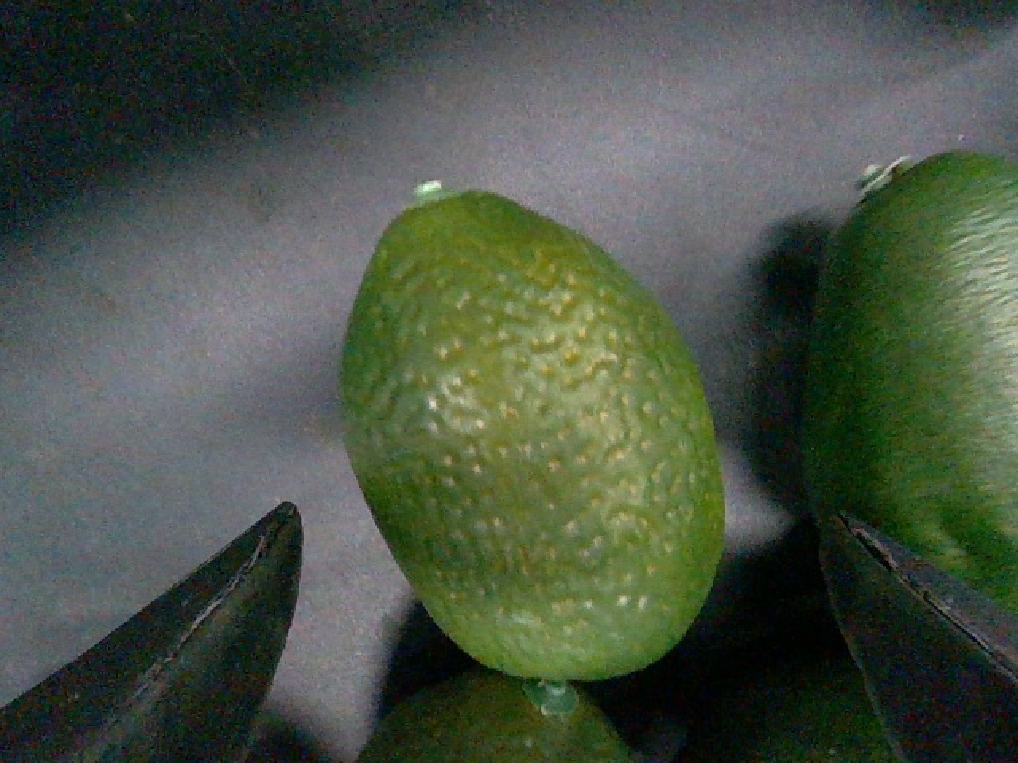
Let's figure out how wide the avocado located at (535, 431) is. Around 5.1 cm across.
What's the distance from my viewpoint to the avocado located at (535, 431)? 7.9 cm.
